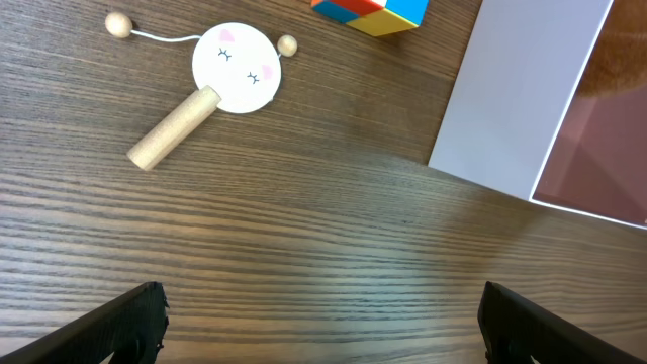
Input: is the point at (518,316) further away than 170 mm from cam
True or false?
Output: false
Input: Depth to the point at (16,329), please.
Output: About 191 mm.
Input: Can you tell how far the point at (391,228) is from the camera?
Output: Approximately 276 mm.
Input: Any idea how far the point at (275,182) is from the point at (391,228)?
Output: Approximately 110 mm.
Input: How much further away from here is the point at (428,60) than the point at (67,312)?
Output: Around 47 mm deeper.
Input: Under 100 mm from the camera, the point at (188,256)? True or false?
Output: false
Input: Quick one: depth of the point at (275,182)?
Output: About 227 mm from the camera.
